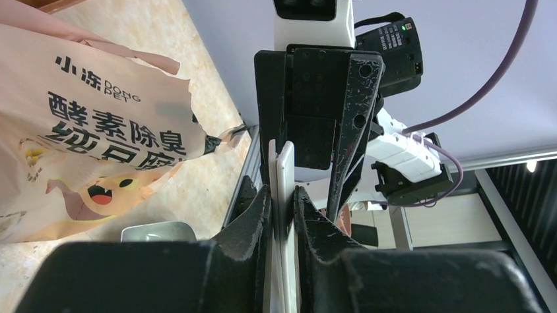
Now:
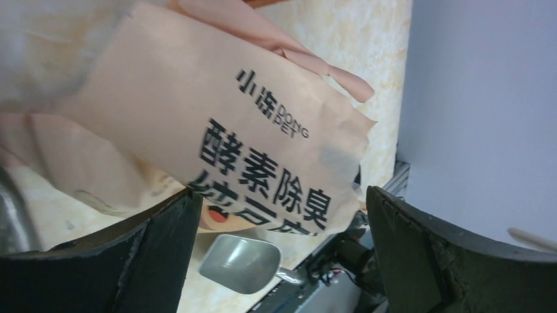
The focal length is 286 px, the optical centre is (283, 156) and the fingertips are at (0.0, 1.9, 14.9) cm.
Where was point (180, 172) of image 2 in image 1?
[41, 123]
